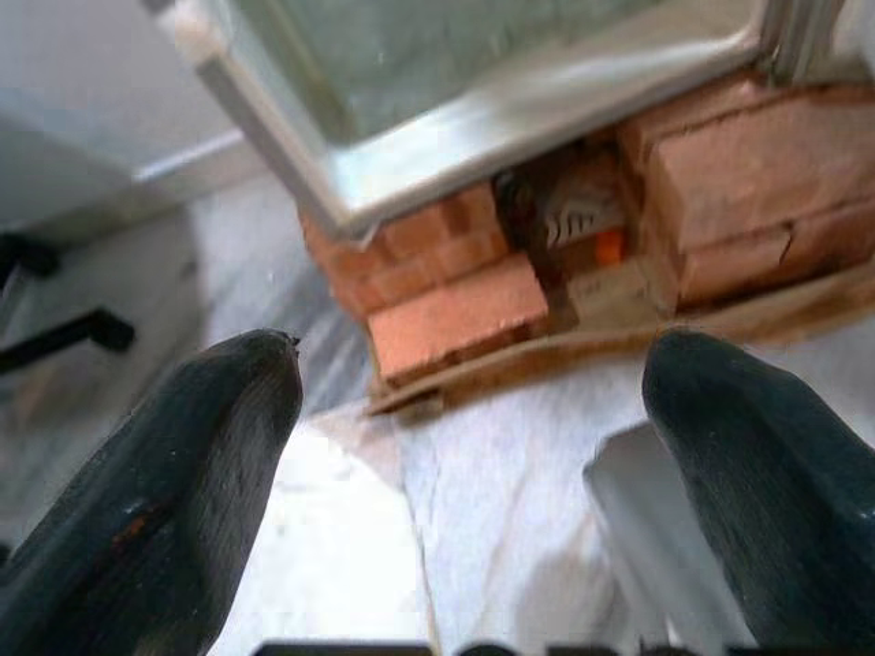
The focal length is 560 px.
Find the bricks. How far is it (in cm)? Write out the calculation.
Position in the image: (451, 320)
Edges: (376, 355), (540, 287)
Size in pixels = sqrt((540 - 376)**2 + (355 - 287)**2) = 178 px
Physical size ~ 20.3 cm
Depth = focal length * physical size / size in pixels = 560 * 20.3 / 178 = 63.9 cm
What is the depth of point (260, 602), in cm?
62.1
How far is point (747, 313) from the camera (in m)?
0.55
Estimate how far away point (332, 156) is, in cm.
53.1
